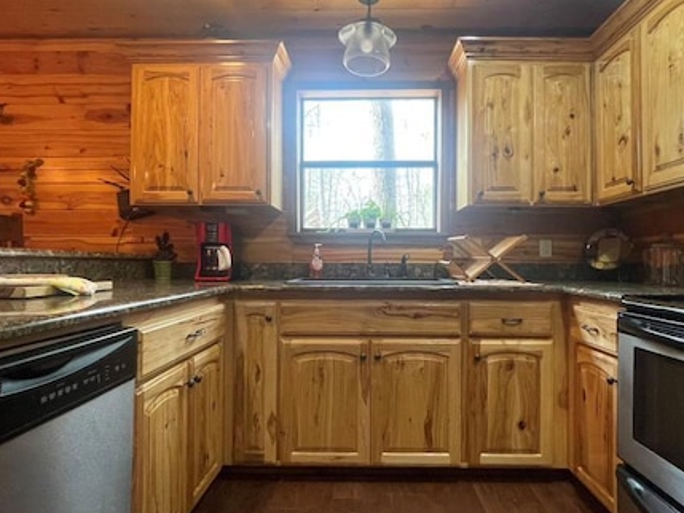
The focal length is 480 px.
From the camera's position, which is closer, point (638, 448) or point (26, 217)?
point (638, 448)

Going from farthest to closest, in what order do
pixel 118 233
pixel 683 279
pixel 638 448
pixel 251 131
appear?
pixel 118 233 > pixel 251 131 > pixel 683 279 > pixel 638 448

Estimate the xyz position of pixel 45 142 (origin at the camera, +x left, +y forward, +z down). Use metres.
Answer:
(1.84, 3.06, -0.71)

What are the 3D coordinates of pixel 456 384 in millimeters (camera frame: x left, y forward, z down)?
(-526, 2172, 585)

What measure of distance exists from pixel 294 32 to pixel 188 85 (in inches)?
29.5

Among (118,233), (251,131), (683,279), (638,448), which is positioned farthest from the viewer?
(118,233)

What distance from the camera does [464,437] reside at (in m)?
2.16

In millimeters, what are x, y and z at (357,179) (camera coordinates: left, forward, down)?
(-104, 2971, -477)

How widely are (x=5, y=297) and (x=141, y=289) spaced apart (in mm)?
567

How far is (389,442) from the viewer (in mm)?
2171

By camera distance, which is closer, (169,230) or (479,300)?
(479,300)

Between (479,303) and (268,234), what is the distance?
134 cm

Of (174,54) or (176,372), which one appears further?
(174,54)

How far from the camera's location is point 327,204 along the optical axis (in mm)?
2973

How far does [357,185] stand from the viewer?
2.97 metres

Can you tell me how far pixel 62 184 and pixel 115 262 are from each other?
36.1 inches

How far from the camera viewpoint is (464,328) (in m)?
2.19

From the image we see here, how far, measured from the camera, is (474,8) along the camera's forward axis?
259 centimetres

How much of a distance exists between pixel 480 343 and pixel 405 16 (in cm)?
184

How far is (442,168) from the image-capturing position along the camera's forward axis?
2.87 m

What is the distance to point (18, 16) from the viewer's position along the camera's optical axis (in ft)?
9.26

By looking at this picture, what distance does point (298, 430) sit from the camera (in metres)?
2.21

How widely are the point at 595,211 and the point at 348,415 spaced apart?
1.84 m
